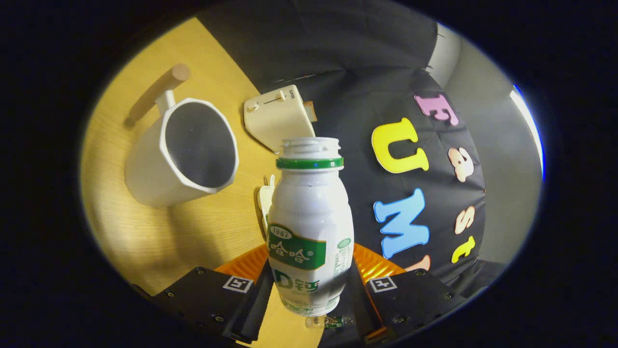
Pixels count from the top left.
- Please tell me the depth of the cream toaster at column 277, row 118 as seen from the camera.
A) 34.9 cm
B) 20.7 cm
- A
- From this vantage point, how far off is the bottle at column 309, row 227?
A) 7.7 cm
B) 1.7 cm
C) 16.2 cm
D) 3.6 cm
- A
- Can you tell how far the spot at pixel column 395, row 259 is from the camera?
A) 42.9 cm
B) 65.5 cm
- B
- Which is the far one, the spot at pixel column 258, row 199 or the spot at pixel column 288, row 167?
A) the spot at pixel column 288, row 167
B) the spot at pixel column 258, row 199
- B
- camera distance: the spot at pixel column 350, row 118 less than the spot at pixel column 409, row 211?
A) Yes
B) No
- B
